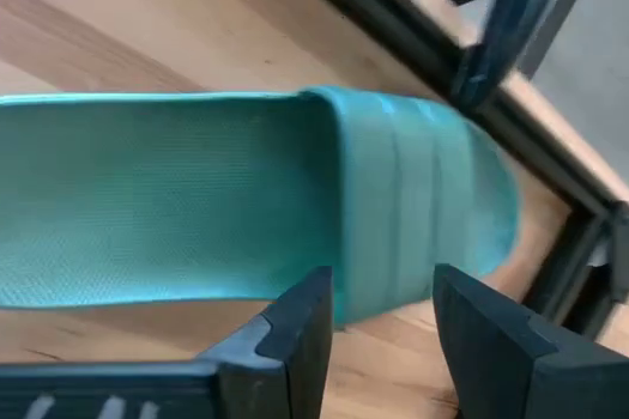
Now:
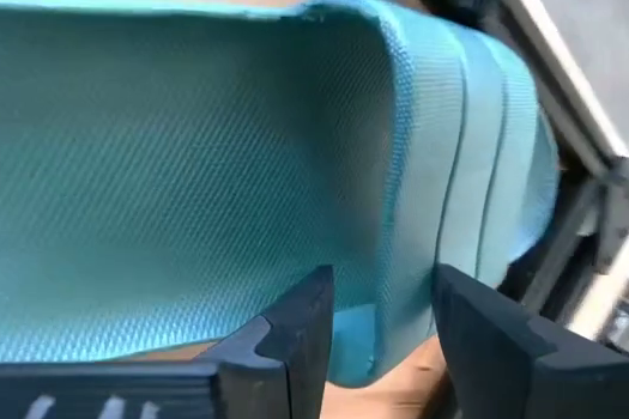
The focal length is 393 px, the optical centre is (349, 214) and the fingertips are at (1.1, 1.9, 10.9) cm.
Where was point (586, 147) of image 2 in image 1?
[585, 194]
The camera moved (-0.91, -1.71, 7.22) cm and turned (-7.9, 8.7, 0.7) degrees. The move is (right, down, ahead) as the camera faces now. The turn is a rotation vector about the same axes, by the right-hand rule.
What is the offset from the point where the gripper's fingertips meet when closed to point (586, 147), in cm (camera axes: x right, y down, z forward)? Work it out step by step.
In image 1: (585, 194)
Lens distortion: small
Corrected for the turn = (585, 194) rotated by (7.9, -8.7, -0.7) degrees = (513, 140)
Parallax in x = 513 - 586 = -73 px
Pixels from centre = 513 - 349 = 164 px
Depth = (focal length × move right - pixels from centre × move ahead) / parallax = (393 × (-0.91) - 164 × 7.22) / (-73) = (-357.63 - 1184.08) / (-73) = -1541.71 / (-73) = 21.1 cm
Right of the camera = (x - centre x) × depth / focal length = (586 - 349) × 21.1 / 393 = 12.7 cm
Down from the camera = (y - centre y) × depth / focal length = (147 - 214) × 21.1 / 393 = -3.6 cm
Offset = (right, down, depth) - fingertips = (12.7, -3.6, 21.1) - (1.1, 1.9, 10.9) = (11.6, -5.5, 10.2) cm
Between the fingers? no
